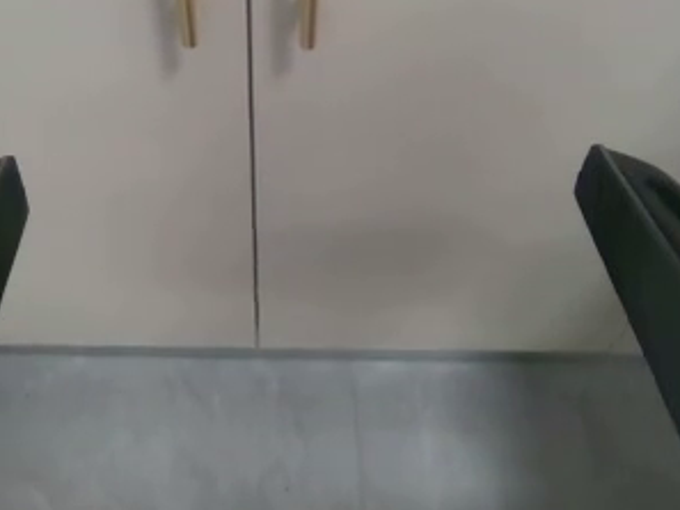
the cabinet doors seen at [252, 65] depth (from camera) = 0.525 meters.
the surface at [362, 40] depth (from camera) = 0.517 meters.
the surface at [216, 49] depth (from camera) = 0.510 meters.
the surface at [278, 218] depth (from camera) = 0.661 meters.
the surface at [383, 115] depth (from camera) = 0.577 meters.
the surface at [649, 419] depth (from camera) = 0.946 meters.
